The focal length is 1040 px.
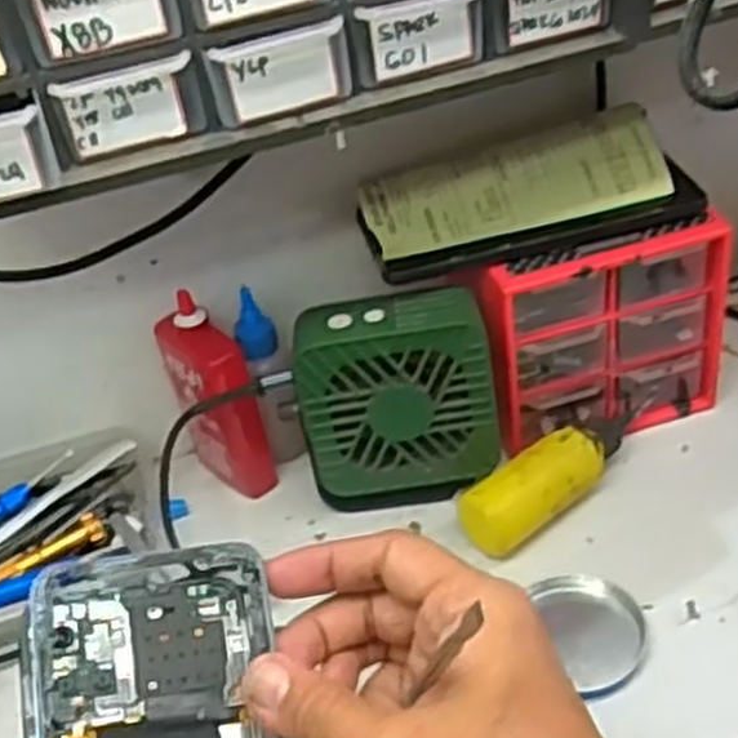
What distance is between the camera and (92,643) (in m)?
0.343

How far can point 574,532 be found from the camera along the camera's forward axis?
0.531 metres

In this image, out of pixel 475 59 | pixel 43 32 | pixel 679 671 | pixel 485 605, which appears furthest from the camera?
pixel 679 671

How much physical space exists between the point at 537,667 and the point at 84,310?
1.098 feet

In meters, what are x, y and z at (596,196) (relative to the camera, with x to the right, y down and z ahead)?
(0.115, -0.087, 0.522)

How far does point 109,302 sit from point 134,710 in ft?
0.864

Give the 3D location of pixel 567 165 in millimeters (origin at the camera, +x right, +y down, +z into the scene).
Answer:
(101, -104, 528)

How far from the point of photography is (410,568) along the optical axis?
1.135 feet

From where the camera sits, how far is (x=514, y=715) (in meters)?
0.296

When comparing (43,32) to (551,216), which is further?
(551,216)

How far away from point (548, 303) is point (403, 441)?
4.13 inches

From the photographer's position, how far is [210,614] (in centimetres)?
35.7

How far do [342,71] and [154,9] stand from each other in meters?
0.071

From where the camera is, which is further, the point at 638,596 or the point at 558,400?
the point at 558,400

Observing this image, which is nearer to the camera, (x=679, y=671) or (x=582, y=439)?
(x=679, y=671)

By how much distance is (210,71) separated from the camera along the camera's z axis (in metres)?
0.377

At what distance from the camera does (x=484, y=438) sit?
52.8 cm

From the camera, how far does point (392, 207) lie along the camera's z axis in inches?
20.87

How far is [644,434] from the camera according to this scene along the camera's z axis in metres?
0.576

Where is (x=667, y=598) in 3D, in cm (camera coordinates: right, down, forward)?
(14.2, 10.9, 48.5)

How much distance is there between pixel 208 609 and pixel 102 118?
17.8cm

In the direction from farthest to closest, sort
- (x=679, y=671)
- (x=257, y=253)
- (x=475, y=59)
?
(x=257, y=253)
(x=679, y=671)
(x=475, y=59)

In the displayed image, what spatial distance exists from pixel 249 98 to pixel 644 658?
29.6 cm
